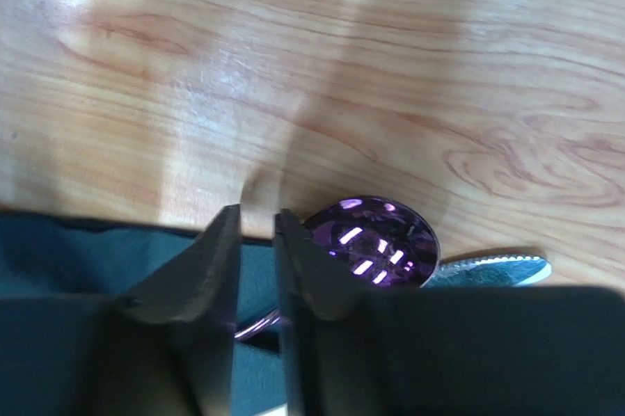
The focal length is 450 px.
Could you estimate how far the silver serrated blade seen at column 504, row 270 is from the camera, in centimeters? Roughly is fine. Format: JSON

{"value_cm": 14}

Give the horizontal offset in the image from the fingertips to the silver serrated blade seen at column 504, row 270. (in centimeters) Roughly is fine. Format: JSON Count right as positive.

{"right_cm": 8}

